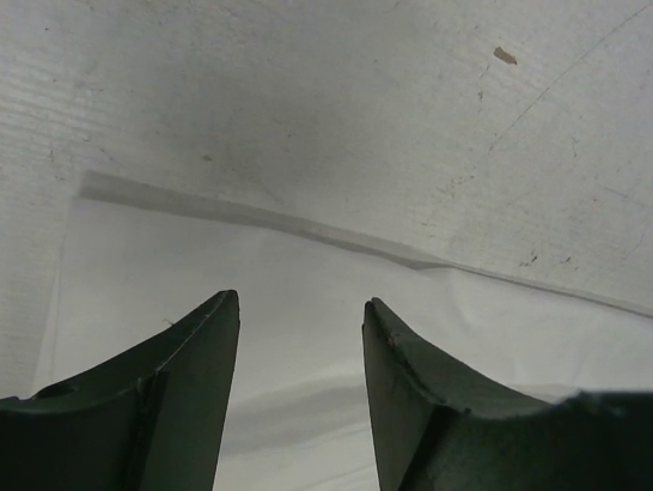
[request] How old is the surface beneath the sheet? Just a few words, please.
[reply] Can't tell from a photo.
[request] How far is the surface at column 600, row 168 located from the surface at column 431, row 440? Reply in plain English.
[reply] Straight line: 22.2 cm.
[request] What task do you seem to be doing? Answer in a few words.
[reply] Possibly handling or folding a thin sheet.
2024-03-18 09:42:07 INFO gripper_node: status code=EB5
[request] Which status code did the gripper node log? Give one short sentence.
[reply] The gripper node logged status code EB5.
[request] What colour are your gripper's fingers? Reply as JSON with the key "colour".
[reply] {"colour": "black"}
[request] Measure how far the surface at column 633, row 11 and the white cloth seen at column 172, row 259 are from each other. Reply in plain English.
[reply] Roughly 21.5 cm in a straight line.
